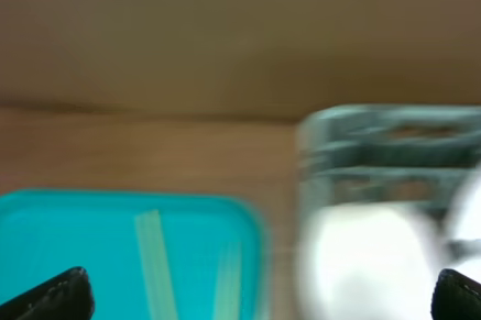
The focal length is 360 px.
[INFO] the chopstick seen at 148,223 L-R distance from jaws: Left by 11.7 cm
[INFO] estimated depth of the chopstick seen at 148,223: 36.4 cm
